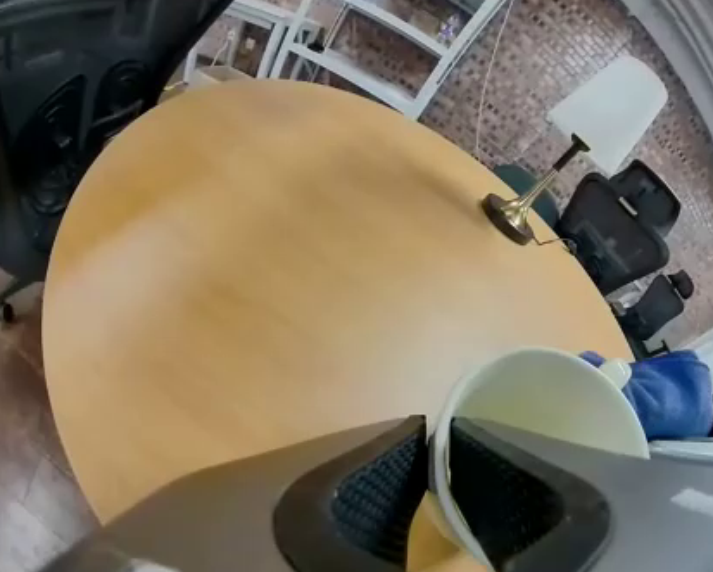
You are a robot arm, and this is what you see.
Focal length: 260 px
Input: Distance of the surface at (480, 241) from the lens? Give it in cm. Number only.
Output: 35.7
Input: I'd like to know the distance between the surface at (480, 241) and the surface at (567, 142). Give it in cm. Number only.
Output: 226.9
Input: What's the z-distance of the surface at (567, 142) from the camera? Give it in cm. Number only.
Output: 156.2
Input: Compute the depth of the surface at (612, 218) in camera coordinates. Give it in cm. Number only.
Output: 68.9
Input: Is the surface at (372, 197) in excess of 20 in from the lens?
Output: no
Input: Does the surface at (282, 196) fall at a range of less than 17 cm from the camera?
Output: no
